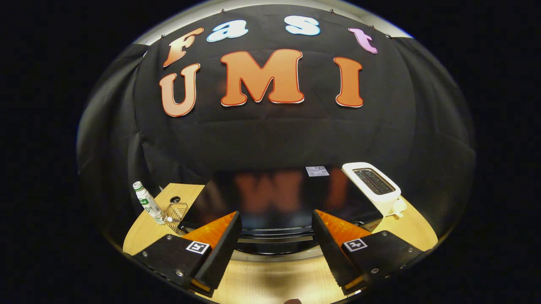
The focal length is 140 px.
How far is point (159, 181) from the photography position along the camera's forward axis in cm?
72.0

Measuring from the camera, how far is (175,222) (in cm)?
21.9

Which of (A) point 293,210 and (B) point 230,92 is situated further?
(B) point 230,92

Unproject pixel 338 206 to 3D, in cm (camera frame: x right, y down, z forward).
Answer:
(9.9, 8.6, 18.5)

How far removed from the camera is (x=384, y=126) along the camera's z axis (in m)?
0.539

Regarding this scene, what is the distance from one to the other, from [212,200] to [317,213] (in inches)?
6.94

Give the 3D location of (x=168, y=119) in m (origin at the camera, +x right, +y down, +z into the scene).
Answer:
(-0.558, -0.230, 0.547)

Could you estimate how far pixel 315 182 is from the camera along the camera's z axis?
0.828 feet

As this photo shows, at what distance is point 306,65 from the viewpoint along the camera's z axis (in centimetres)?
43.4

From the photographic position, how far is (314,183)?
0.819 feet

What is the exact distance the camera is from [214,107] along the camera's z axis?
51.6 centimetres

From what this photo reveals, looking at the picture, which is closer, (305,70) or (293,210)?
(293,210)

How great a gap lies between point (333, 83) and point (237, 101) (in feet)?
1.357

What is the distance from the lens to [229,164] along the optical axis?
0.635 meters

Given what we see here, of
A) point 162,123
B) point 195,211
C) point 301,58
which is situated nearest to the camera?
point 195,211

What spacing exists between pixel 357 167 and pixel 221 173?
0.376 meters

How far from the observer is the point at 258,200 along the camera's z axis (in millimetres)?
213

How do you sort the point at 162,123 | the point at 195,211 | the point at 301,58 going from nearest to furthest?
the point at 195,211
the point at 301,58
the point at 162,123

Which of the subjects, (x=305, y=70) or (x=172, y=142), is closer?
(x=305, y=70)

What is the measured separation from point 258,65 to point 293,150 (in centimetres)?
44.5

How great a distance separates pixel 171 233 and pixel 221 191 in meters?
0.300

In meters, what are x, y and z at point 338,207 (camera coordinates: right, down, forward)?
(0.098, 0.087, 0.183)

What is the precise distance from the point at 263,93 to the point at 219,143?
316 mm
